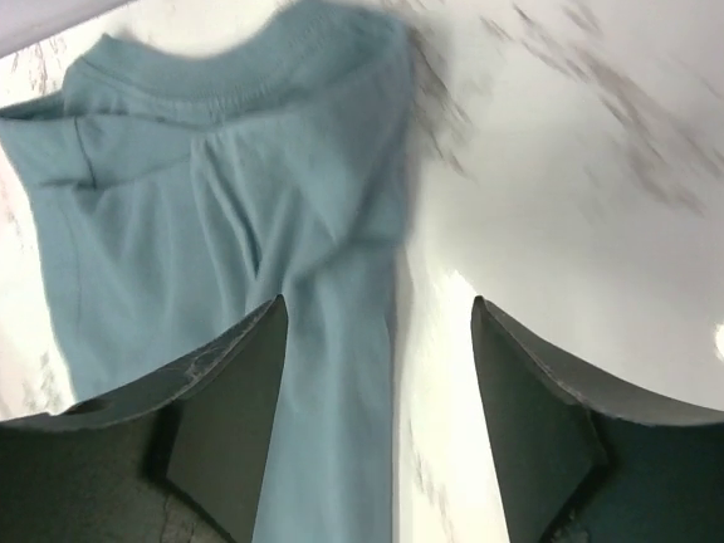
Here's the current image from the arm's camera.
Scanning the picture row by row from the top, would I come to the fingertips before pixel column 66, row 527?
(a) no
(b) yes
(b)

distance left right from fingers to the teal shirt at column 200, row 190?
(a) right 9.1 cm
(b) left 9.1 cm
(b)

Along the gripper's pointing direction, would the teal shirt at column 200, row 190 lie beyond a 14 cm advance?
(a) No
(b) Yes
(a)

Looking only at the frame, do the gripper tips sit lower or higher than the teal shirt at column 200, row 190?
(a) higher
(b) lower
(b)

